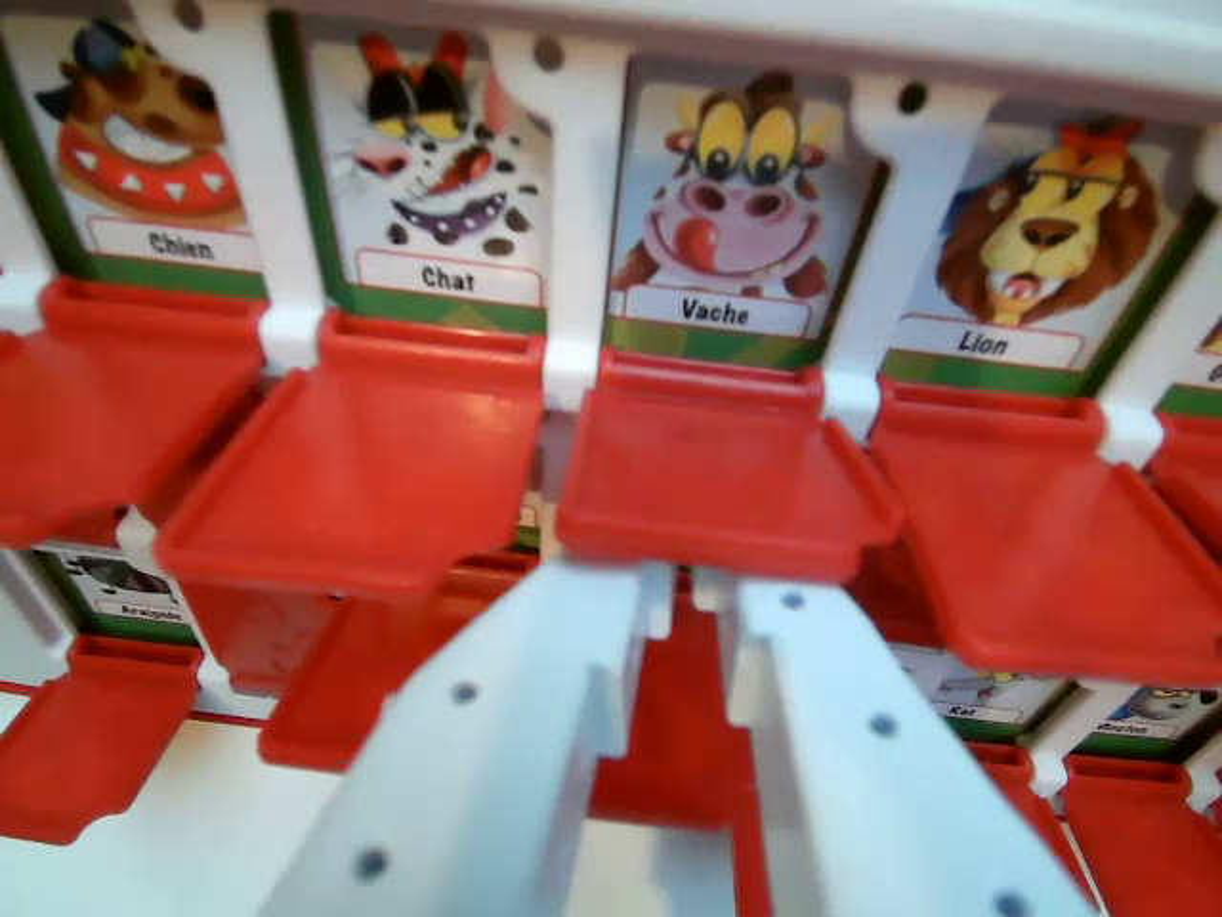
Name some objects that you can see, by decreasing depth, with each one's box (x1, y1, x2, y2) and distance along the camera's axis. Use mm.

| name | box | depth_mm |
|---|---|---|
| animal picture card | [32, 544, 195, 642] | 125 |
| animal picture card | [1094, 688, 1220, 739] | 123 |
| animal picture card | [930, 659, 1067, 726] | 123 |
| animal picture card | [298, 19, 552, 332] | 69 |
| animal picture card | [0, 15, 260, 292] | 69 |
| animal picture card | [607, 59, 876, 369] | 68 |
| animal picture card | [884, 101, 1195, 395] | 67 |

